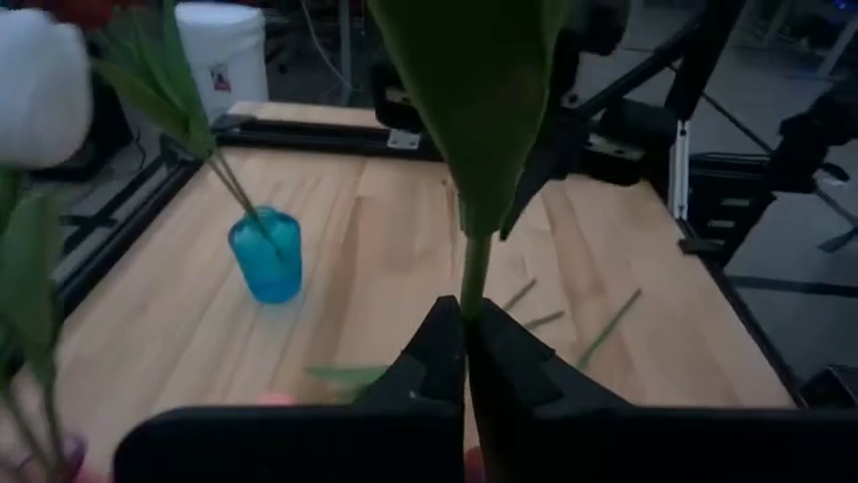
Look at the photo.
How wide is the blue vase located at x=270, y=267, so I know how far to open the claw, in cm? 6.4
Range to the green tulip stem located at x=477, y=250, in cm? 9.4
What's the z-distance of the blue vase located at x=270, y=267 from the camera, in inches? 17.5
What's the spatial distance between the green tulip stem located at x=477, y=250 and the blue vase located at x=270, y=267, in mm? 393
